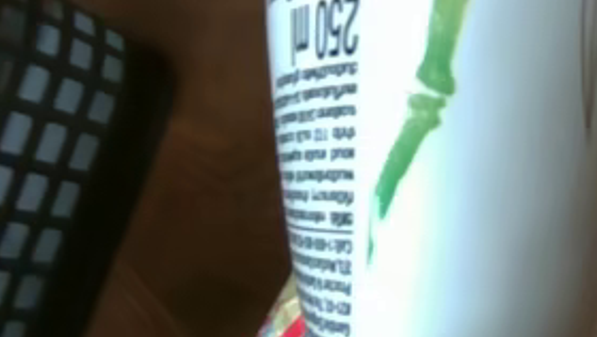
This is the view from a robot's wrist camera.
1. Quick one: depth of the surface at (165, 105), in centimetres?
Roughly 56.1cm.
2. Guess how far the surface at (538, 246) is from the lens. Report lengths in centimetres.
Close to 5.7cm.
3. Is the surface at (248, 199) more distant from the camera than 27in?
no
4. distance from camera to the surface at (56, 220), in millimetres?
I'd say 524mm.
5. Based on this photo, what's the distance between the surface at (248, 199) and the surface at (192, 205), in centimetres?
They're about 6.4cm apart.
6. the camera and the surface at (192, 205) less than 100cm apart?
yes
